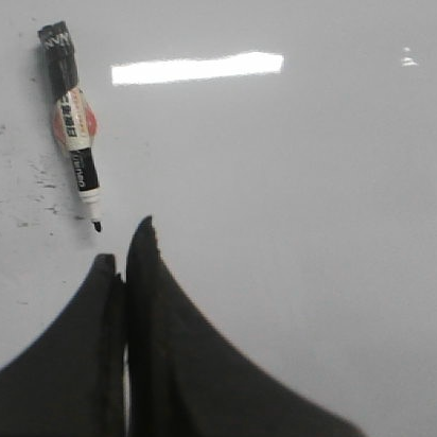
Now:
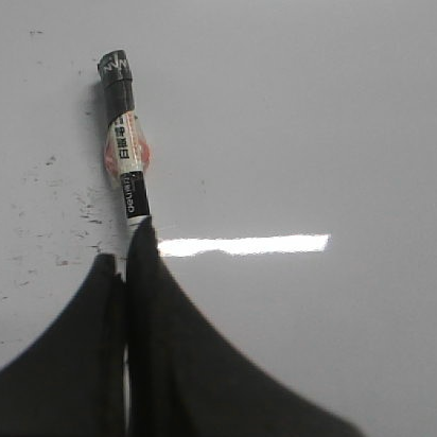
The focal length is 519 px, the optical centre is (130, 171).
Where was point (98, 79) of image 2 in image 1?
[39, 43]
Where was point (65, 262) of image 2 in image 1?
[25, 224]
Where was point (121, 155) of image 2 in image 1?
[69, 133]
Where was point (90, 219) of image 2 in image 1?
[45, 184]
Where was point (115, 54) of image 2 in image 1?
[55, 27]
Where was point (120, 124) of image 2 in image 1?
[66, 102]
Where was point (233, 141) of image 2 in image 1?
[177, 102]
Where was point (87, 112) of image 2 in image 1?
[32, 79]
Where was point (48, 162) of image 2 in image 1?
out of view
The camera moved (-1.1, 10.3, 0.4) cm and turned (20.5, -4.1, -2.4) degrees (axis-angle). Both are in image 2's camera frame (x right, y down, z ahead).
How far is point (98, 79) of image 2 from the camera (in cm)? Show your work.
Same point in image 1: (39, 43)
Lens distortion: small
Without the rotation = (39, 43) rotated by (-20.5, 4.1, 2.4) degrees = (80, 229)
Shift in y = 229 - 79 = 150 px
Pixels from centre = 229 - 171 = 58 px
Depth = (focal length * move down - pixels from centre * move ahead) / shift = (519 * 10.3 - 58 * 0.4) / 150 = (5345.7 - 23.2) / 150 = 5322.5 / 150 = 35.5 cm
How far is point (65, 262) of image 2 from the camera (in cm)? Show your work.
Same point in image 1: (25, 224)
Lens distortion: small
Without the rotation = (25, 224) rotated by (-20.5, 4.1, 2.4) degrees = (48, 421)
Shift in y = 421 - 262 = 159 px
Pixels from centre = 421 - 171 = 250 px
Depth = (focal length * move down - pixels from centre * move ahead) / shift = (519 * 10.3 - 250 * 0.4) / 159 = (5345.7 - 100) / 159 = 5245.7 / 159 = 33.0 cm
